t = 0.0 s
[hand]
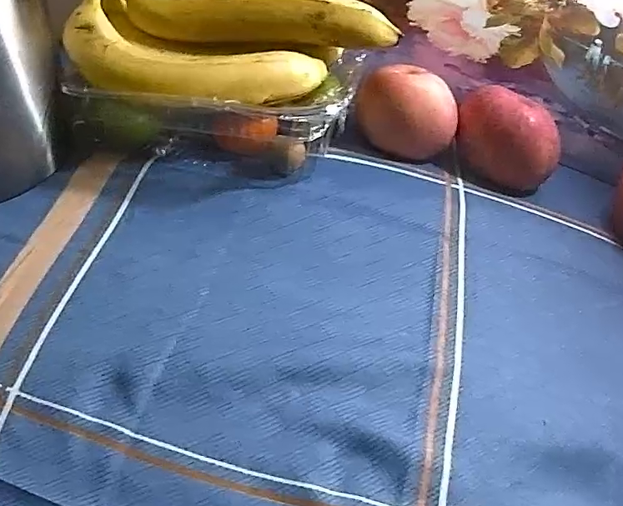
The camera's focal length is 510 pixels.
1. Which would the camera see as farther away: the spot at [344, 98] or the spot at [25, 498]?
spot at [344, 98]
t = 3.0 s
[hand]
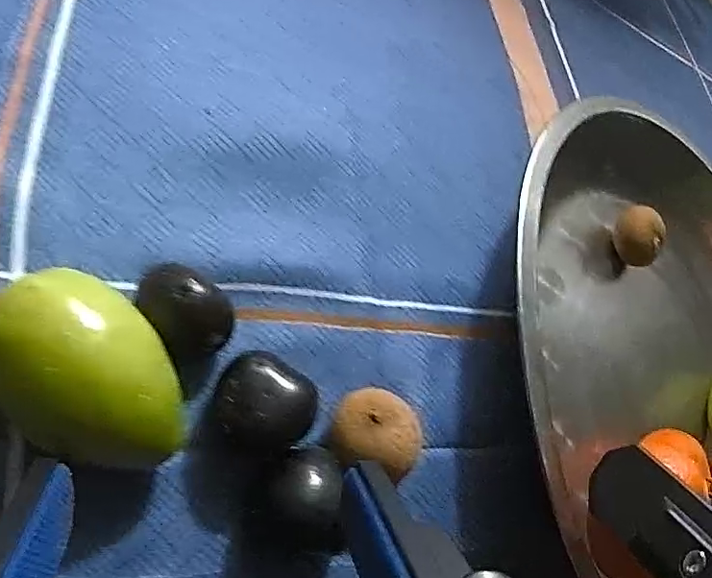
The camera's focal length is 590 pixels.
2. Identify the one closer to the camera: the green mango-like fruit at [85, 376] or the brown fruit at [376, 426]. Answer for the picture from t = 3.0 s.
green mango-like fruit
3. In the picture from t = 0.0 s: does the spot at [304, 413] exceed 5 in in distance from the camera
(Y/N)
Y
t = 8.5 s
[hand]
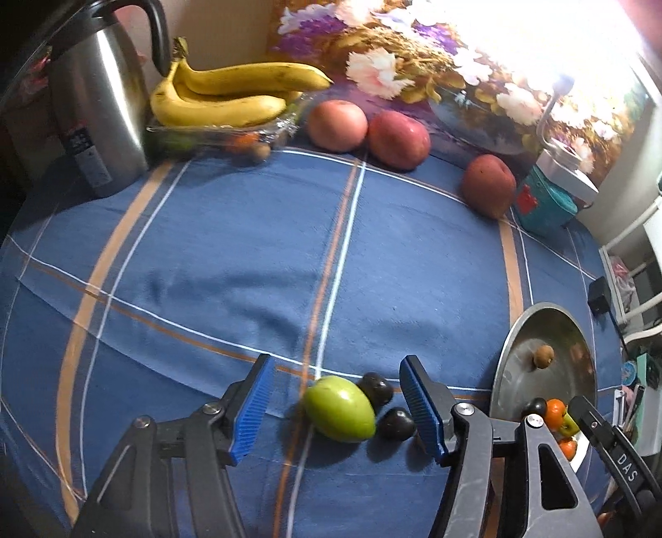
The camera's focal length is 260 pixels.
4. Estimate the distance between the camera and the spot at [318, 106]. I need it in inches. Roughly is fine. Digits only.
9
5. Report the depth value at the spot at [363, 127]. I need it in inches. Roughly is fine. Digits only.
10
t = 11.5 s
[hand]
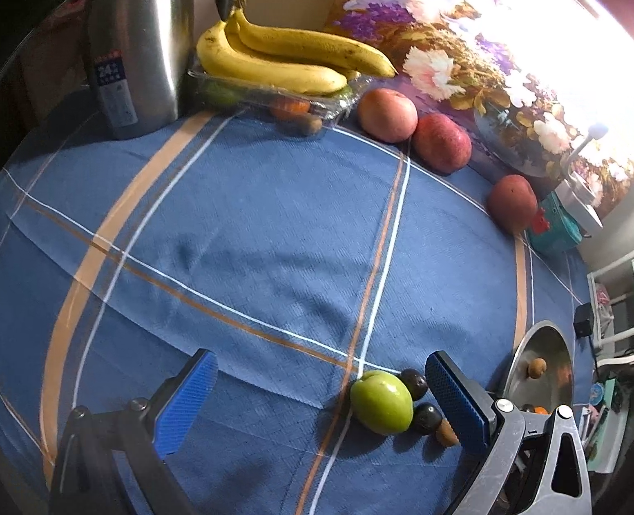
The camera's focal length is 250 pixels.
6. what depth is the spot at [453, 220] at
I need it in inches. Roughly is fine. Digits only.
10
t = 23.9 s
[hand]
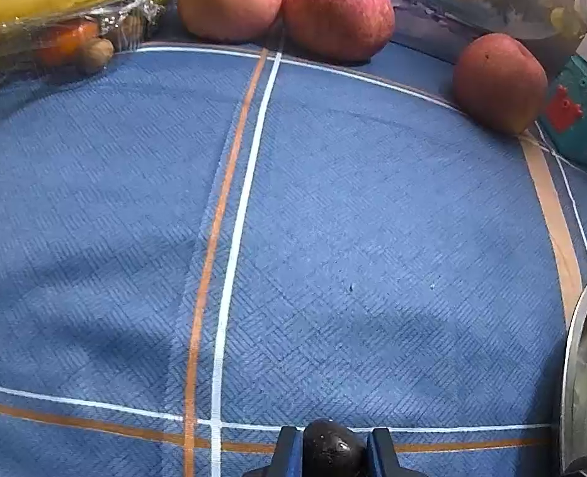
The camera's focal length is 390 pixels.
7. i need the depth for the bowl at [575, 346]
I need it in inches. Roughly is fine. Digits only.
5
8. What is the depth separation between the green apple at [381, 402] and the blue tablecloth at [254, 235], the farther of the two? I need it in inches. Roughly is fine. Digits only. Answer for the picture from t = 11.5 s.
2
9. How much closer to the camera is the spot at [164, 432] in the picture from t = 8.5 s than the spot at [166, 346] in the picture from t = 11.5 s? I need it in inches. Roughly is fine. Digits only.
3
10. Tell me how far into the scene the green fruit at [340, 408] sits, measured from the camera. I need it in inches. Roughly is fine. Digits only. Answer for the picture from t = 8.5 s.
6
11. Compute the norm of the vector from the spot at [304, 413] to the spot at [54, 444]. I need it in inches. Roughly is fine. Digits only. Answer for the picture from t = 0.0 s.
4
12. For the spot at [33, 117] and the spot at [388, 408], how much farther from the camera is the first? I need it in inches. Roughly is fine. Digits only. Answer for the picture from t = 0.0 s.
2
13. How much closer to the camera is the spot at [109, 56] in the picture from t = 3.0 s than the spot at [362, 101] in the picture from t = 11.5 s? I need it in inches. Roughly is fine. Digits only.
3
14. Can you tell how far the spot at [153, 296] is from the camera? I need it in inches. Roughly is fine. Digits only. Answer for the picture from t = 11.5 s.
6
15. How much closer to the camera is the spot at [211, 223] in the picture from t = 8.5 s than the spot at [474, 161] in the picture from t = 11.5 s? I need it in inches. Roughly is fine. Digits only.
4
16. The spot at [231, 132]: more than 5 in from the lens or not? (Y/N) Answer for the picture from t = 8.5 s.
Y
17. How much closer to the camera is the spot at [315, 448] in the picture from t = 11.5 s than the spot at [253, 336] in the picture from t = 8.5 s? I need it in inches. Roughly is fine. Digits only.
2
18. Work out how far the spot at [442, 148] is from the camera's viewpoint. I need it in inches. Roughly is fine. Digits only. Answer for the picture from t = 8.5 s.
12
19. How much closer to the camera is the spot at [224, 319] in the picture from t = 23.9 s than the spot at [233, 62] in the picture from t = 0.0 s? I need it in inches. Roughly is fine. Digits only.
6
